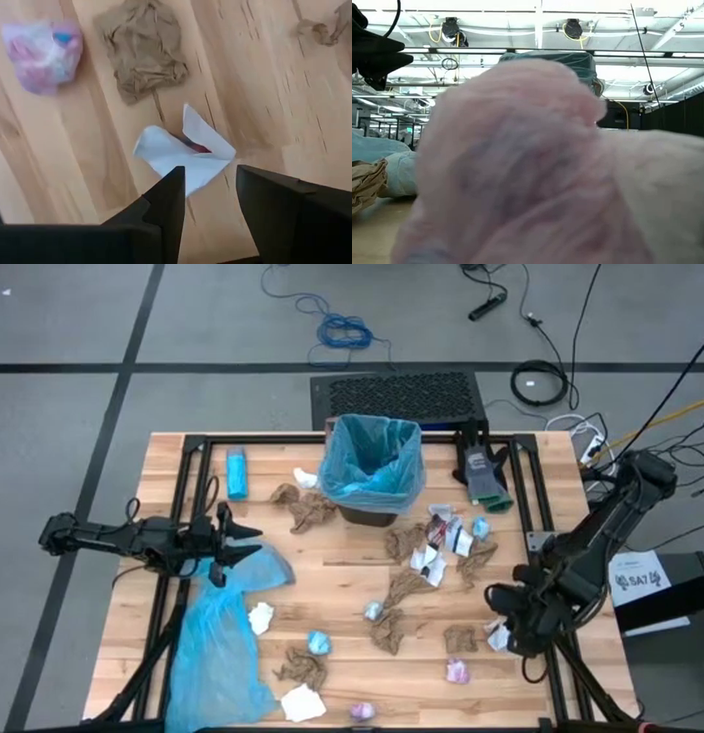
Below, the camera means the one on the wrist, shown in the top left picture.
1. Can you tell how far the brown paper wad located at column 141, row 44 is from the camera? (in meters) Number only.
0.178
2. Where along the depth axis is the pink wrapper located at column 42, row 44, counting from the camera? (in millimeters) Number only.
169
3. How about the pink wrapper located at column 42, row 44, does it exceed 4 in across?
nope
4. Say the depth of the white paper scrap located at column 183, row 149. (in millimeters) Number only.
189
